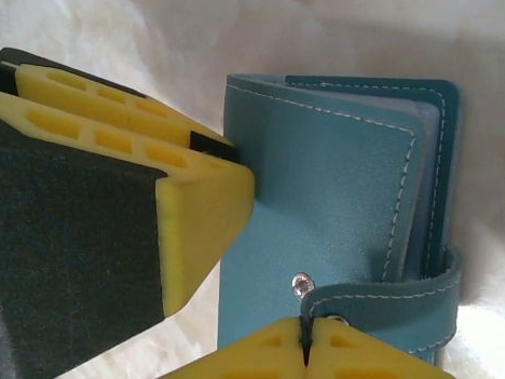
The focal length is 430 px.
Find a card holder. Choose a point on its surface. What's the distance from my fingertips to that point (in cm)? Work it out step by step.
Where the fingertips would meet: at (308, 342), depth ≈ 9.3 cm
Card holder: at (350, 156), depth ≈ 10.1 cm
Ahead = object depth - fingertip depth = 10.1 - 9.3 = 0.8 cm
Right of the fingertips ≈ 1.0 cm
Down from the fingertips ≈ -4.1 cm
Total distance = sqrt(ahead^2 + right^2 + down^2) = sqrt(0.8^2 + 1.0^2 + (-4.1)^2) = 4.3 cm
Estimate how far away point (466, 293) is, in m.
0.117
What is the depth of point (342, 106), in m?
0.101
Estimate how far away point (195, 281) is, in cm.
10.1
